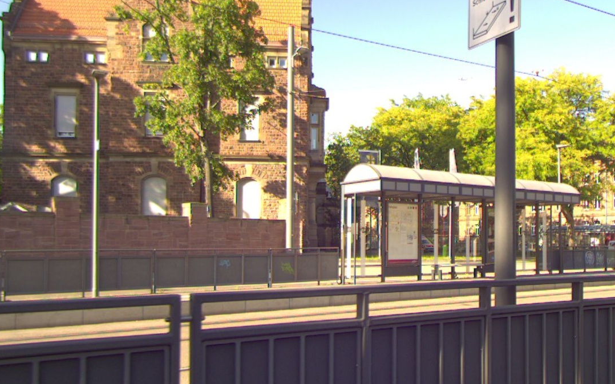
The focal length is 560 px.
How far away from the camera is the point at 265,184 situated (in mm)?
34016

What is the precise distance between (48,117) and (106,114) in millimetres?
3234

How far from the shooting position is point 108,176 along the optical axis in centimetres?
3363

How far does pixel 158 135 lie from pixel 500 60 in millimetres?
32415

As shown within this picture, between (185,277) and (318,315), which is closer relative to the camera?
(318,315)

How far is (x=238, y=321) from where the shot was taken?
978cm

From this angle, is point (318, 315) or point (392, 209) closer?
point (318, 315)

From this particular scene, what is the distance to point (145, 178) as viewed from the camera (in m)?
33.8

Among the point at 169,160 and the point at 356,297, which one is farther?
the point at 169,160

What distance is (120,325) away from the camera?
10.0 meters

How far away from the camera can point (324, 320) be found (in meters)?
9.74

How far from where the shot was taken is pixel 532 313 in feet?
33.2

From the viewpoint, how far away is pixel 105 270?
41.2ft

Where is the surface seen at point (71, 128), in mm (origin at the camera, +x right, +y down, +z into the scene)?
(-15870, -4086, 40302)

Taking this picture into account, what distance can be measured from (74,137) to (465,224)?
2532 centimetres

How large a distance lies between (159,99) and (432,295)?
20768mm

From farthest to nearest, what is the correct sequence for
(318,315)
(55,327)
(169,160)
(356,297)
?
(169,160)
(356,297)
(318,315)
(55,327)

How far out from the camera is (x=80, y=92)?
34.7m

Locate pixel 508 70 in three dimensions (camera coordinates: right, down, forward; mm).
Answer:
(1036, -606, 2846)

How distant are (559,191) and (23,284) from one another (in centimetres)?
1518

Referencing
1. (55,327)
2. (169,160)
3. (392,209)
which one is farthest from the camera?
(169,160)

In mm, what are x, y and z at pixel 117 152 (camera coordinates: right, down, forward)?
(-10789, -2100, 33735)

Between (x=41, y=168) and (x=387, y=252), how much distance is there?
25.6 metres
